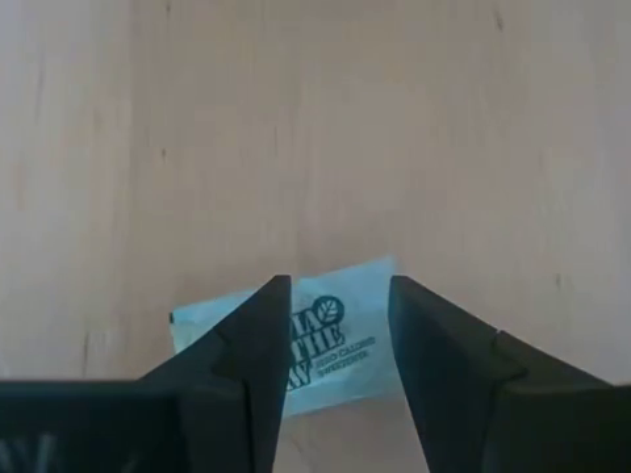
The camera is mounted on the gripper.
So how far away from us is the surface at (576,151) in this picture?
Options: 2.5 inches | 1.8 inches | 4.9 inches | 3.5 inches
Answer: 4.9 inches
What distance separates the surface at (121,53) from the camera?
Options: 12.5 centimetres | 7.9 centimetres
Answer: 12.5 centimetres
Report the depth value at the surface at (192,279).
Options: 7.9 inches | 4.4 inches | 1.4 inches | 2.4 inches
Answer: 4.4 inches
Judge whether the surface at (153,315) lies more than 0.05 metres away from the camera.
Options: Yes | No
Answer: Yes
